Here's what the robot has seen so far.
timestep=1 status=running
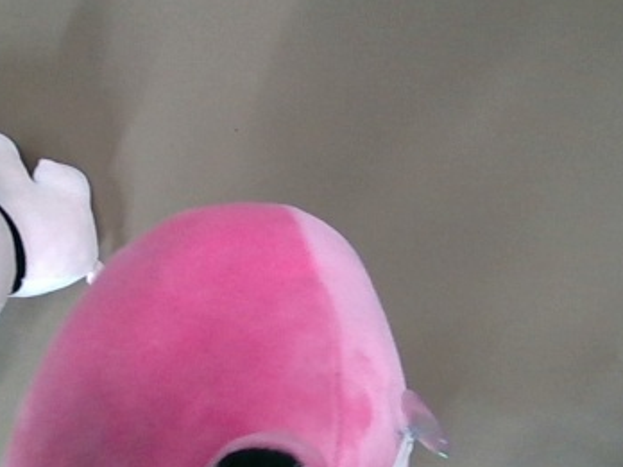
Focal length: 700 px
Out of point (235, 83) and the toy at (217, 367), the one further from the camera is point (235, 83).
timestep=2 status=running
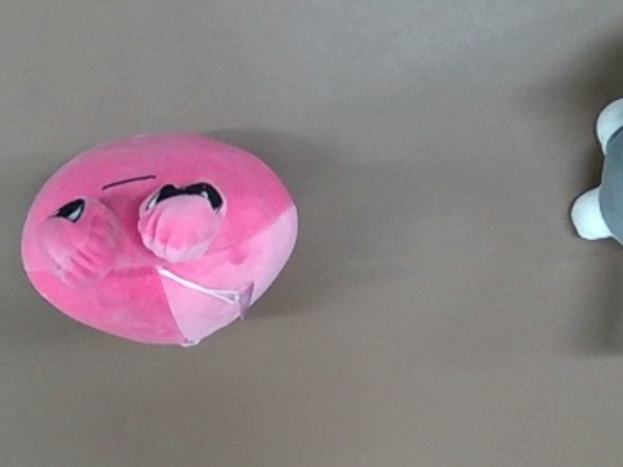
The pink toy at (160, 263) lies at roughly 41.9 cm from the camera.
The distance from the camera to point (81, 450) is 61.2 cm.
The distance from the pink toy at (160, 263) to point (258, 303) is 17.2 cm.
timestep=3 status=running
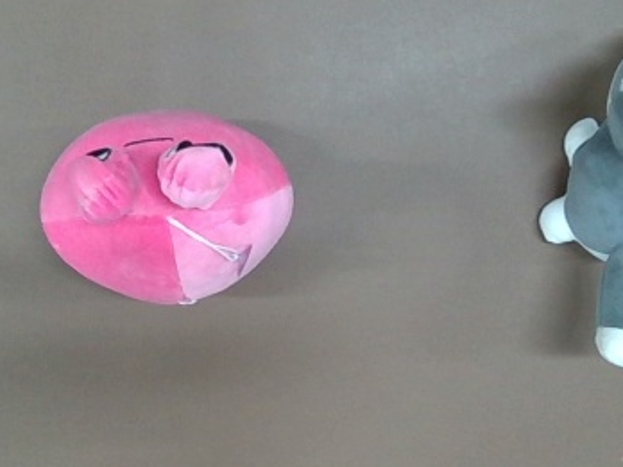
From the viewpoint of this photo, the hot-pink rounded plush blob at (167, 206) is 46.4 cm away.
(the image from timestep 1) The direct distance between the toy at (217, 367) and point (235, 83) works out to 34.3 cm.
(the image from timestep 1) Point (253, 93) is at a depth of 49.0 cm.
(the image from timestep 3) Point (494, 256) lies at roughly 62.4 cm from the camera.
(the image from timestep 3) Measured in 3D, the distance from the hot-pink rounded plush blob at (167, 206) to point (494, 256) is 30.9 cm.
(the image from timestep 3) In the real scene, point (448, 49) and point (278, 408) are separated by 35.7 cm, point to point.
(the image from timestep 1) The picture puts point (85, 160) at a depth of 49.4 cm.
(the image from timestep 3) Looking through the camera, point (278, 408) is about 64.2 cm away.
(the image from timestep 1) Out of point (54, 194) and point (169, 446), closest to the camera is point (169, 446).
